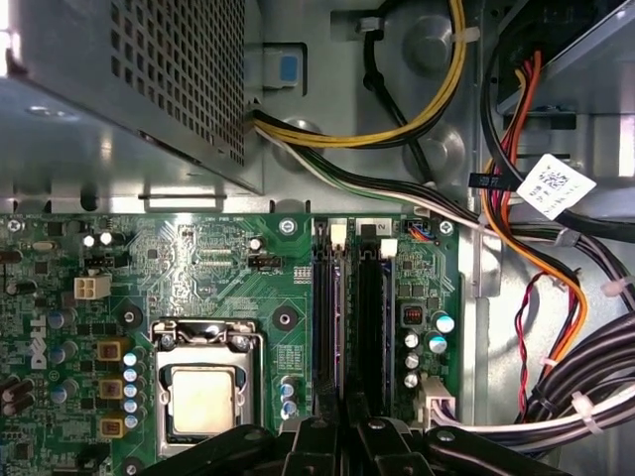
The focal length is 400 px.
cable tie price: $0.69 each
What's nearer the camera in this picture, the spot at pixel column 337, row 258 or the power supply at column 129, row 88?
Answer: Of the two, the spot at pixel column 337, row 258 and the power supply at column 129, row 88, the one nearest the camera is the power supply at column 129, row 88.
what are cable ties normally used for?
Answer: they hold cables together in neat bundles.
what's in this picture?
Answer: the inside of an open desktop computer, with a green circuit board, a metal box with a perforated side, bundles of cables and a black gripper at the bottom edge.
Looking at this photo, what's the depth of the spot at pixel column 422, row 372 (centimeters)?
Answer: From where the picture was taken, the spot at pixel column 422, row 372 is about 17.5 cm away.
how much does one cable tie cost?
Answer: $0.69
is the spot at pixel column 460, row 141 more distant from the lens than the spot at pixel column 597, row 384
Answer yes or no.
Answer: yes
Distance of the spot at pixel column 55, row 292 from the lens (centimeters)?
Answer: The distance from the camera to the spot at pixel column 55, row 292 is 18.9 cm.
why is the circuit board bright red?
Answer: it's not red, it's green.
